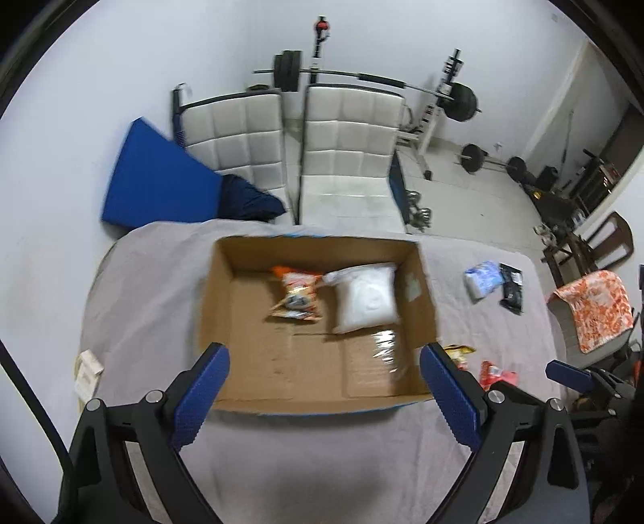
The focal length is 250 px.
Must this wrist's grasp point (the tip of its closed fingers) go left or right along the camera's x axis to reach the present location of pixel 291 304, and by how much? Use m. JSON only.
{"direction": "left", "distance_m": 0.050}

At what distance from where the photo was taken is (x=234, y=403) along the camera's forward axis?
30.1 centimetres

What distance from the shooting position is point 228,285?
408mm

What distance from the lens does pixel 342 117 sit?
81.5 centimetres

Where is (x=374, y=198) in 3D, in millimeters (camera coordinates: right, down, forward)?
(215, -317, 996)

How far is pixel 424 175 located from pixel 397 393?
6.113ft

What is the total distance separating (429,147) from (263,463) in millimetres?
2532

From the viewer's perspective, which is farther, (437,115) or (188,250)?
(437,115)

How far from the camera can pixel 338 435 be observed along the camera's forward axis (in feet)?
1.08

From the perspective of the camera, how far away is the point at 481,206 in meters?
1.72

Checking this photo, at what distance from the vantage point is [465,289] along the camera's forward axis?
0.47 m

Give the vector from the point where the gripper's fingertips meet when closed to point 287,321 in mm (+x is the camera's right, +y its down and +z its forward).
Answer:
(-59, 47, 282)

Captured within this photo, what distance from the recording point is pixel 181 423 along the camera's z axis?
0.06 meters

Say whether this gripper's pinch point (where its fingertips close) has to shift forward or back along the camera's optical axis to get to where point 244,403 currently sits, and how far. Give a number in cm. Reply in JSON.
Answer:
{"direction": "forward", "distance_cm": 18.1}

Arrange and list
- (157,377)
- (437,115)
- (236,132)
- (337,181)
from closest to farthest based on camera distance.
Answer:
(157,377)
(236,132)
(337,181)
(437,115)

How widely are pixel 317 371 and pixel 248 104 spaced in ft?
2.70

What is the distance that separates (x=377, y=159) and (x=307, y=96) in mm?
411

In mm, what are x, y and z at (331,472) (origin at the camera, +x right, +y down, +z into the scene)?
(14, 315, 298)

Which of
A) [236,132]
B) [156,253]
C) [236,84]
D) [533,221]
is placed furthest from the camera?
[533,221]

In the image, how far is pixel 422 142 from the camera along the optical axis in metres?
1.77

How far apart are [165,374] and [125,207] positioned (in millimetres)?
390

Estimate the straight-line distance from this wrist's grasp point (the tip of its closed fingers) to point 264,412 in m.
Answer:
0.19

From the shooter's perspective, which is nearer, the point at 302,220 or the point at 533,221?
the point at 302,220

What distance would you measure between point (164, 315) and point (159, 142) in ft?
1.56

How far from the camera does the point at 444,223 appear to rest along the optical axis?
155.5cm

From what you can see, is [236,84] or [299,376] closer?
[299,376]

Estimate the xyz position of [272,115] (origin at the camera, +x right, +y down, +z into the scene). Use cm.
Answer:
(-17.4, -54.5, 71.5)
